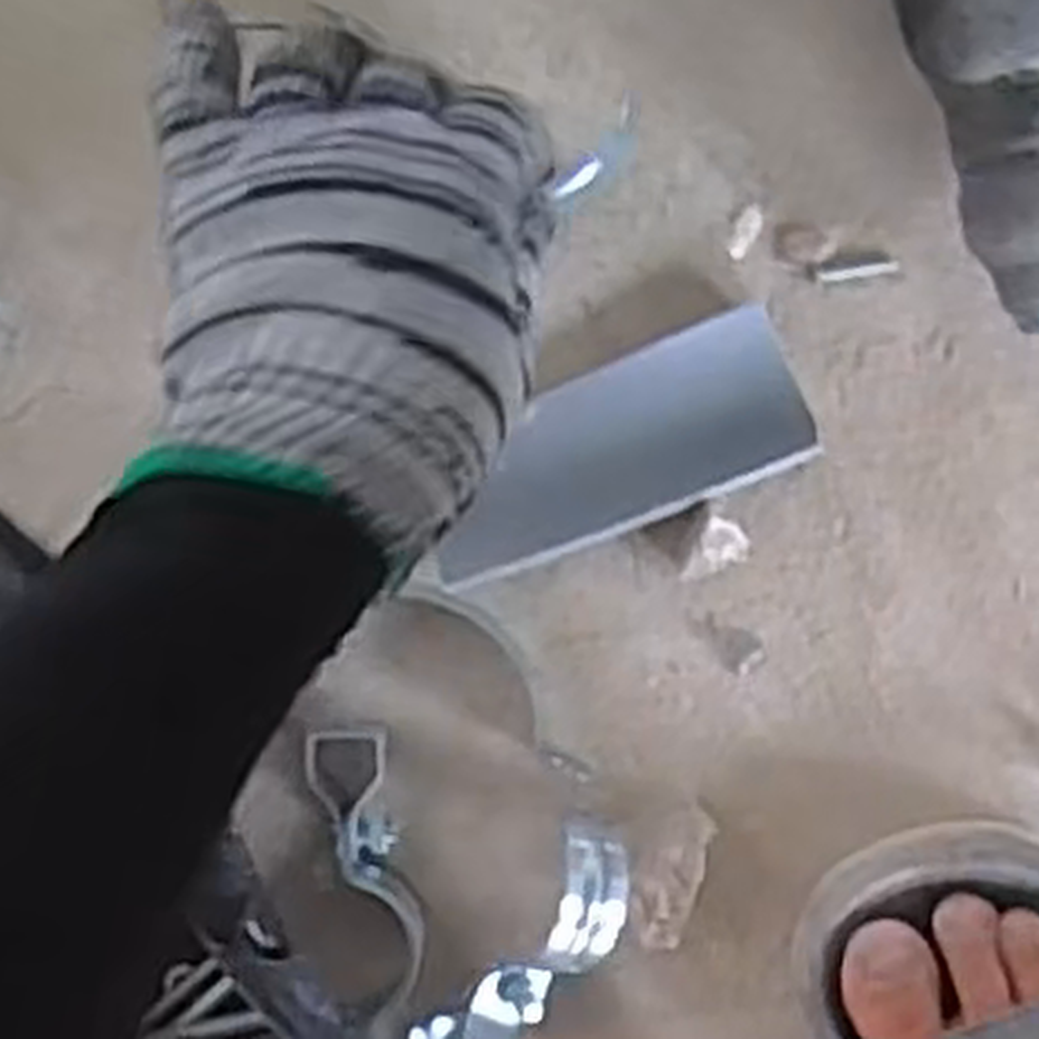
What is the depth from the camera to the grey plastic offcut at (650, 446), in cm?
51.9
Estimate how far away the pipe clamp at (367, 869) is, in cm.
51.1
